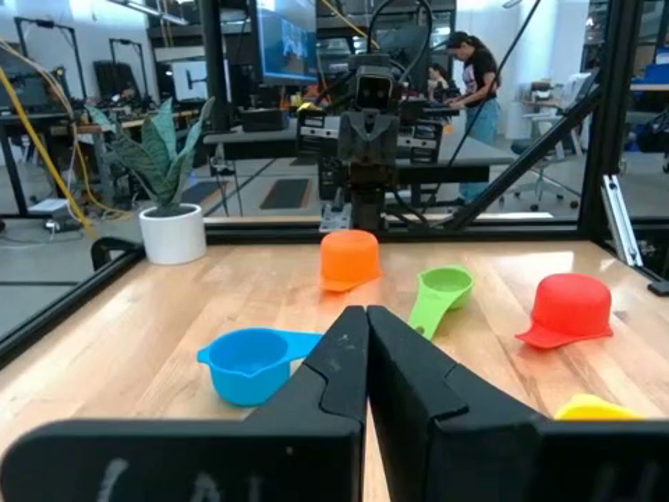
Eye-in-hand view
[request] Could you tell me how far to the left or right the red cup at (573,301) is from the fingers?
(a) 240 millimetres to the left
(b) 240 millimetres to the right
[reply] b
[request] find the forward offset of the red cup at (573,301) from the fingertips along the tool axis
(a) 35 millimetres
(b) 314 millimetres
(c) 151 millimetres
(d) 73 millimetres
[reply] b
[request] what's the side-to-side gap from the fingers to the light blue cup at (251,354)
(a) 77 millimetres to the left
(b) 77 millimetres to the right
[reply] a
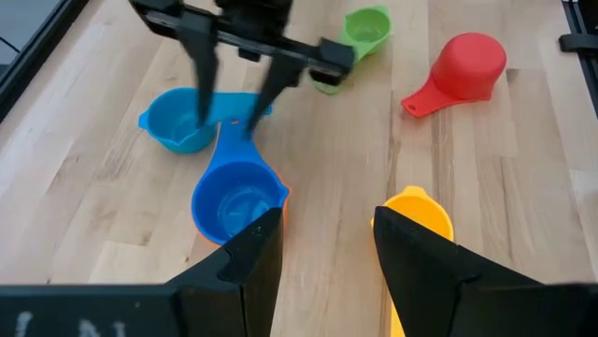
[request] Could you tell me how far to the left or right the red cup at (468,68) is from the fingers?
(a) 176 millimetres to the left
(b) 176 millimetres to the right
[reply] b
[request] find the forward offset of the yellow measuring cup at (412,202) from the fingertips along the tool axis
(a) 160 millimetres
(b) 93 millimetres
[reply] a
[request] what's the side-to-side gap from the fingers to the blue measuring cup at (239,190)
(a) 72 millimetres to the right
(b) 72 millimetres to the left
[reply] b
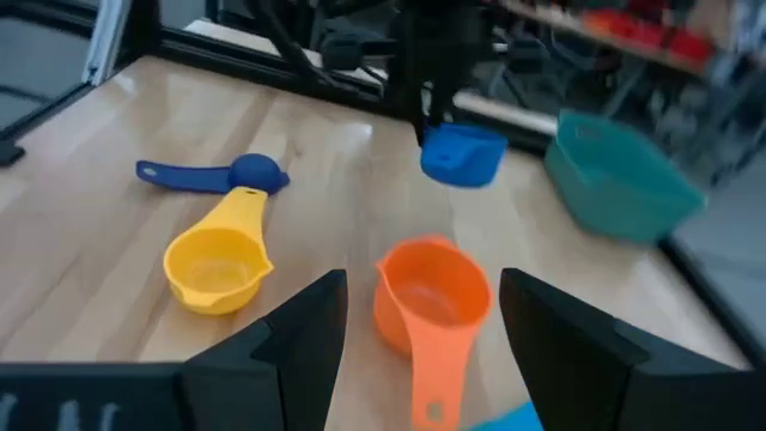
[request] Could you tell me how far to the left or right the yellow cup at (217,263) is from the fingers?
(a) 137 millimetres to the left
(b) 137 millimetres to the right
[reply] a
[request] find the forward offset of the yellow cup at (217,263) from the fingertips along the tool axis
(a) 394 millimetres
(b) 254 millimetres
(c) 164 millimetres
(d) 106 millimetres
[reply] c
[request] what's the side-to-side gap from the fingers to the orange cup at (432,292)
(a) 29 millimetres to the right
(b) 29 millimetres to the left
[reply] a
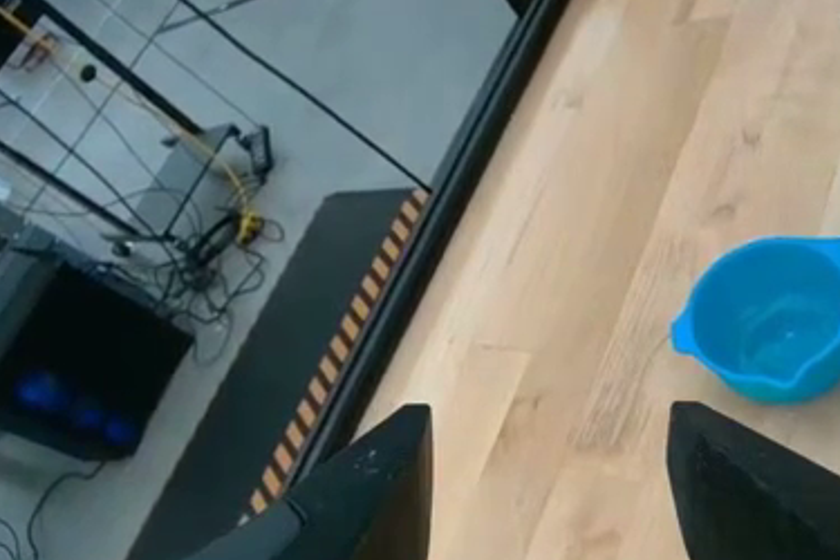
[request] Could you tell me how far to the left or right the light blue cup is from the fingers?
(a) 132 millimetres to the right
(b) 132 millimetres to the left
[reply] a
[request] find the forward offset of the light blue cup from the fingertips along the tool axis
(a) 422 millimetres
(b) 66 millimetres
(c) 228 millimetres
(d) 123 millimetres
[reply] c
